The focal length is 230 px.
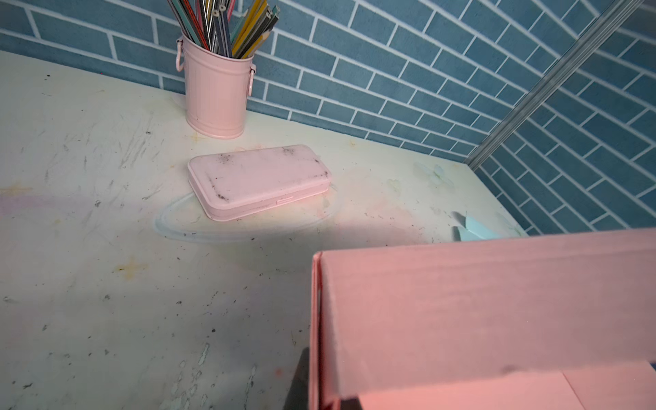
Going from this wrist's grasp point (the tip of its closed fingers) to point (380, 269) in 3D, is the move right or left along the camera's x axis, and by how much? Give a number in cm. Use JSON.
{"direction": "right", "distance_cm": 1.9}

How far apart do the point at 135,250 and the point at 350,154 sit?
16.35 inches

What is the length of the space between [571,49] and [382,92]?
1.626 ft

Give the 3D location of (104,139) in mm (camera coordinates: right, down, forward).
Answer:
(-281, -104, 301)

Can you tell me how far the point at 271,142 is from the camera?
1.414ft

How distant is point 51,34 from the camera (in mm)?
356

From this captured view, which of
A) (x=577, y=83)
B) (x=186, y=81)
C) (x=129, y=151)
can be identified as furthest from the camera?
(x=577, y=83)

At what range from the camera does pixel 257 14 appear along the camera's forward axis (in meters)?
0.304

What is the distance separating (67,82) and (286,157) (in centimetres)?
33.3

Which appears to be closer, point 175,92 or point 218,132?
point 218,132

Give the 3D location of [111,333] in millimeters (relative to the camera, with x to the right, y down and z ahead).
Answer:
(-172, 84, 189)

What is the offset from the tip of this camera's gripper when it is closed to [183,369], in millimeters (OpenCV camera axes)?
(-112, 62, 98)

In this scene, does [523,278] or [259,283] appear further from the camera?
[259,283]

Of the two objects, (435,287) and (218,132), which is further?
(218,132)

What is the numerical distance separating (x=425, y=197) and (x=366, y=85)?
0.904ft

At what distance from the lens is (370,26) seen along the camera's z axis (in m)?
0.443

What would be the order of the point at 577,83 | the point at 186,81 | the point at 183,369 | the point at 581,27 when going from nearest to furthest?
the point at 183,369 → the point at 186,81 → the point at 581,27 → the point at 577,83

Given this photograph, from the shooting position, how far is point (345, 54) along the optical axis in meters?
0.470

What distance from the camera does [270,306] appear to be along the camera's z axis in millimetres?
249

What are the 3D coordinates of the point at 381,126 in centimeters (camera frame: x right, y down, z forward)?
(16.8, -24.4, 62.1)

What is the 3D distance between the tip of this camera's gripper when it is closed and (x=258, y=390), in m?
0.147

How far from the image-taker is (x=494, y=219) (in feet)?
1.925

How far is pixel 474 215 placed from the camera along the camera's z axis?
0.561 meters

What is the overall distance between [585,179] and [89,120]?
0.996 meters

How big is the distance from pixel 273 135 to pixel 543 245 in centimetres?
44.1

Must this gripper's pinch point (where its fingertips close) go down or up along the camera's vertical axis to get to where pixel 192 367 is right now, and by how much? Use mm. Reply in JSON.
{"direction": "down", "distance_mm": 62}

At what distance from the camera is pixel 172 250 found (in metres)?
0.248
